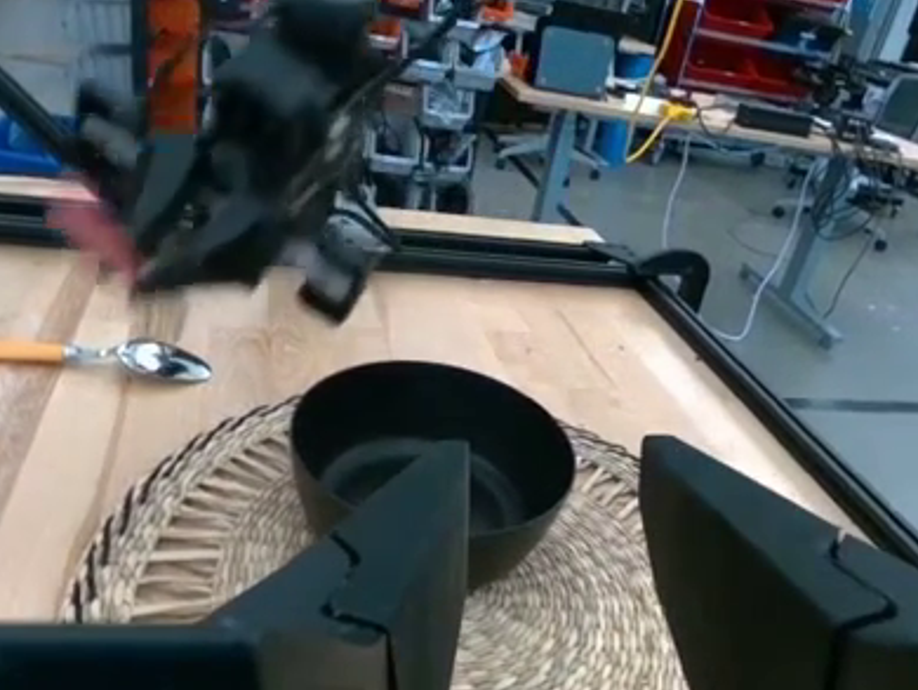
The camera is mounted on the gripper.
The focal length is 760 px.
The black bowl at pixel column 394, row 406, compared to the placemat at pixel column 566, row 686, appears on the left side in the image.
Looking at the image, the placemat at pixel column 566, row 686 is positioned relative to the black bowl at pixel column 394, row 406 in this vertical direction: down.
